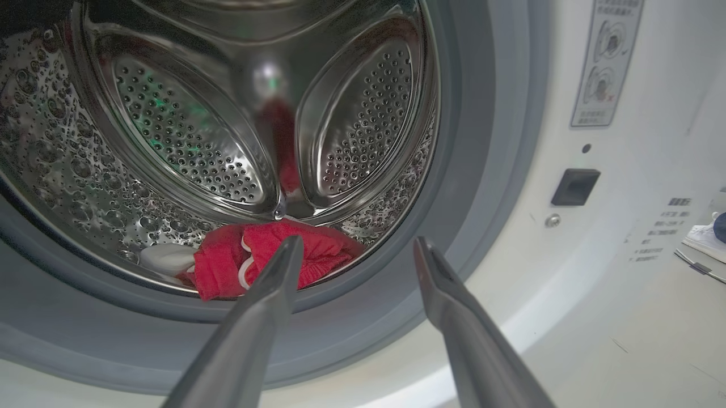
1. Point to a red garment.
x=325, y=251
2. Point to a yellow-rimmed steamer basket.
not in this picture
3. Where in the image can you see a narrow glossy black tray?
no narrow glossy black tray in this image
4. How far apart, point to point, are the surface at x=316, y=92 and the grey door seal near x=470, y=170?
0.306 meters
